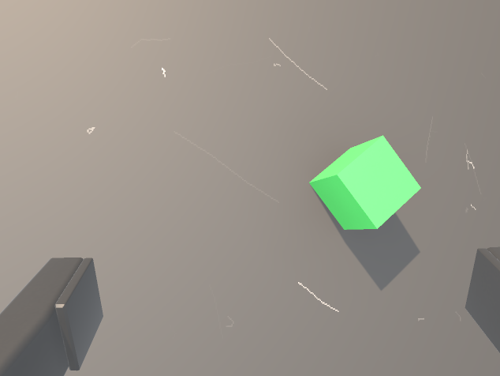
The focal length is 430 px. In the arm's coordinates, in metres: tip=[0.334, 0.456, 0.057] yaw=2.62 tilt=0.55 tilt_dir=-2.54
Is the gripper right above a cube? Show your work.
Cube: pixel (365, 185)
Where the gripper would land: (225, 264)
Error right in the image ≈ 0.051 m
Error up in the image ≈ 0.030 m
Image right, in the arm's axes = (cos(yaw), sin(yaw)) = (cos(2.62), sin(2.62)) = (-0.867, 0.498)
Image up, in the arm's axes = (-sin(yaw), cos(yaw)) = (-0.498, -0.867)
Move = error right × image right + error up × image up = 0.051 × (-0.867, 0.498) + 0.030 × (-0.498, -0.867) = (-0.059, -0.001) m
New position = tip + move = (0.334, 0.456) + (-0.059, -0.001) = (0.275, 0.455) m
Distance to move = √((-0.059)² + (-0.001)²) = 0.059 m
Lined up (within 0.02 m)? 0.059 ≥ 0.02, so no
